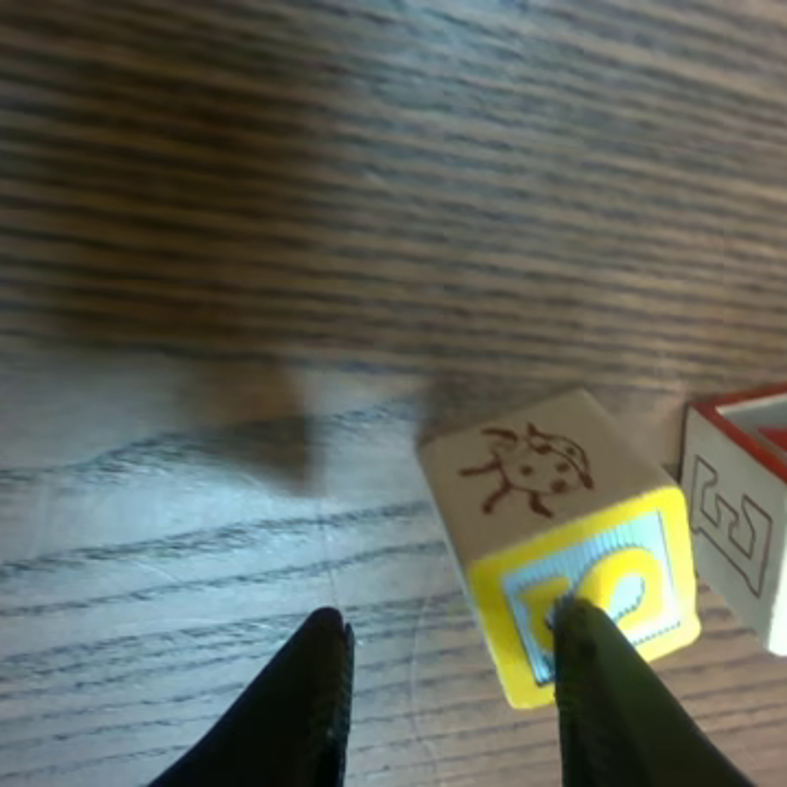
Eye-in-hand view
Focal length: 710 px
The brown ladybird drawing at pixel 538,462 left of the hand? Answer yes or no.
no
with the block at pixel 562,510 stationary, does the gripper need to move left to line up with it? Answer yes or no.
no
